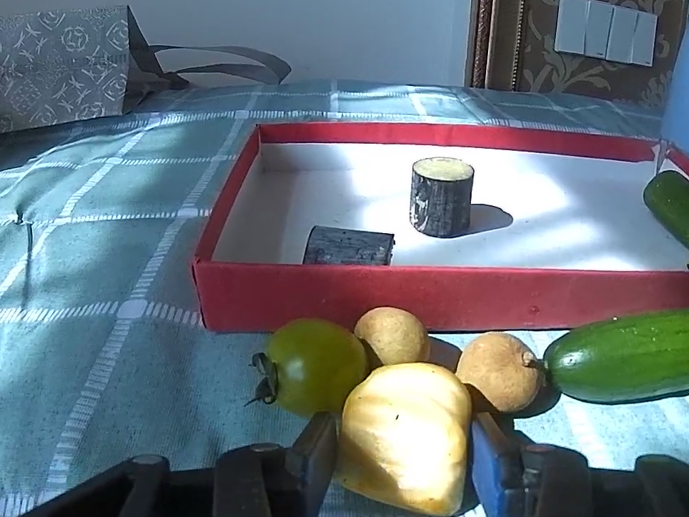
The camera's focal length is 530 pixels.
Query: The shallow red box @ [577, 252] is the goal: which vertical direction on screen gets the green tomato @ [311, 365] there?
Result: up
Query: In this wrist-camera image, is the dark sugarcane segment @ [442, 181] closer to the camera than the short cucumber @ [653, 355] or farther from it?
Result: farther
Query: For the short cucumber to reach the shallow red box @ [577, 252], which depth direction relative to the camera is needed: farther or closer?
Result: farther
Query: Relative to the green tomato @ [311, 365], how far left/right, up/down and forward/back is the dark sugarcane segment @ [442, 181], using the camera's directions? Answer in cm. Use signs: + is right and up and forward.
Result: [4.8, 7.9, 10.1]
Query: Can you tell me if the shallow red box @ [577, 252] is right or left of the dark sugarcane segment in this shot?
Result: right
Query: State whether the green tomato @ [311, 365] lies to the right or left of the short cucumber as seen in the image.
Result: left
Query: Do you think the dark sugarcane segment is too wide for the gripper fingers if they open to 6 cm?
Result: no
